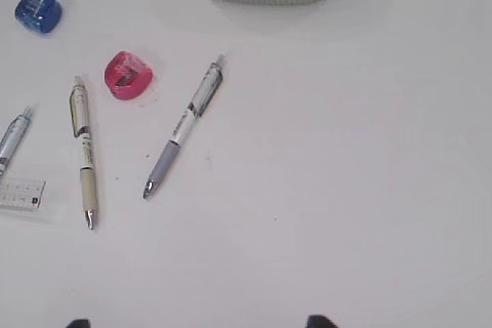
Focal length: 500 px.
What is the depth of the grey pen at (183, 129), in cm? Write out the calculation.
Actual span ≈ 14.8 cm
Edge pixels: (145, 198), (224, 59)
Span in pixels = √((224 - 145)² + (198 - 59)²) = 160 px
Depth = focal length × actual span / span in pixels = 500 × 14.8 / 160 = 46.2 cm
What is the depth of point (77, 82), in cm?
47.3
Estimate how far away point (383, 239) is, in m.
0.402
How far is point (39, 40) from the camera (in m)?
0.496
